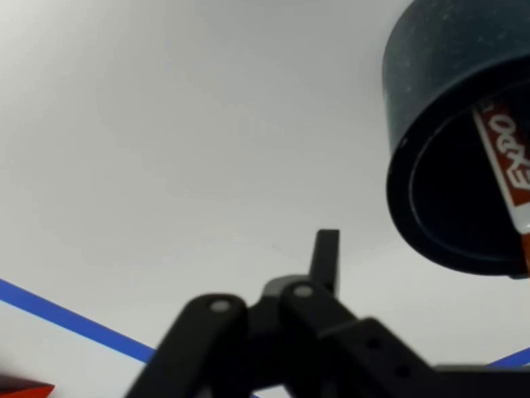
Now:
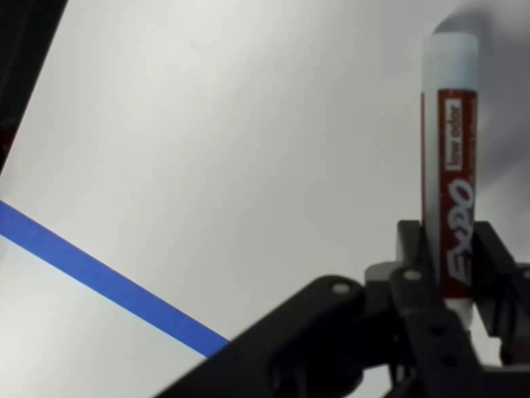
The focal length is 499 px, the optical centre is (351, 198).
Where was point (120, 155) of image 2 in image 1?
out of view
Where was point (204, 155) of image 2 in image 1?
out of view
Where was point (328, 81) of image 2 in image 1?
[0, 65]
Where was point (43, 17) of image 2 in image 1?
out of view
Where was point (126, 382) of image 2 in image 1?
out of view
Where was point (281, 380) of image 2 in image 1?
on the gripper
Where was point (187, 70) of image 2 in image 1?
out of view
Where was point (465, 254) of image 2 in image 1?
on the gripper
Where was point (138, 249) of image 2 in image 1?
out of view
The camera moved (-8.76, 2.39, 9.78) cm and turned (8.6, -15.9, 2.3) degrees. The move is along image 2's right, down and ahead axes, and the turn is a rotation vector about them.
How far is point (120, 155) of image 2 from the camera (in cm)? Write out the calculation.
In image 1: out of view, so can't triangulate
Estimated depth ≈ 21.7 cm
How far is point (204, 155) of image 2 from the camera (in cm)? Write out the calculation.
In image 1: out of view, so can't triangulate
Estimated depth ≈ 21.0 cm
